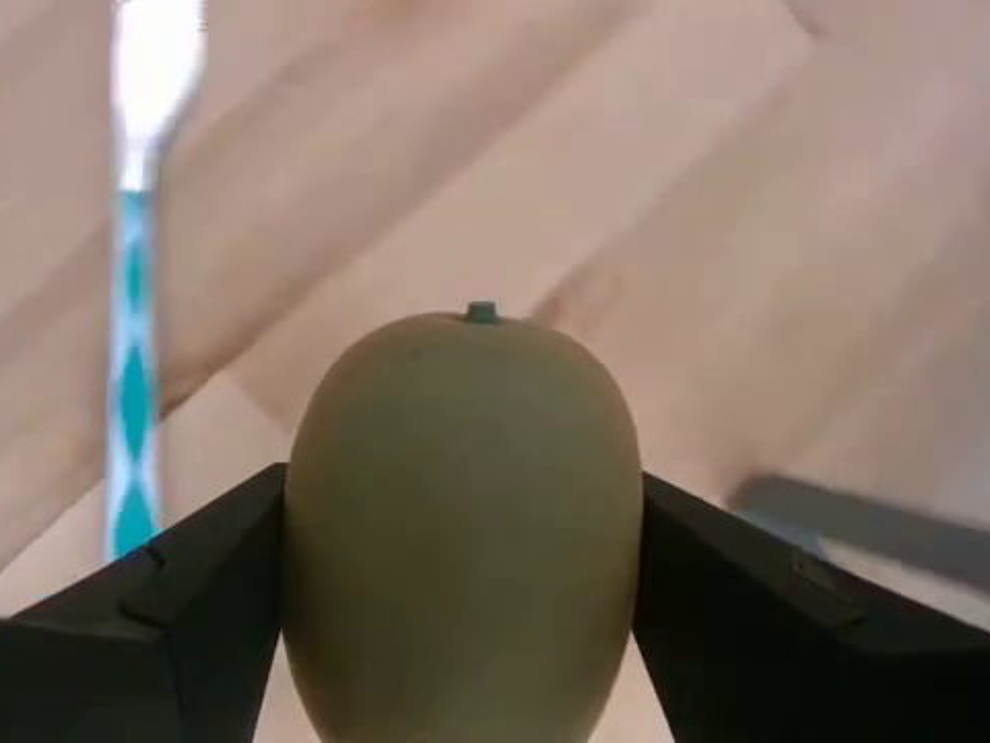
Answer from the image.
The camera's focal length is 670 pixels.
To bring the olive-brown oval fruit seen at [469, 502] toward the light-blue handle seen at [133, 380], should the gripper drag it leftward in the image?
yes
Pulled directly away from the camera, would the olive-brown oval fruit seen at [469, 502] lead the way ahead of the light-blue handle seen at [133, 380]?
no
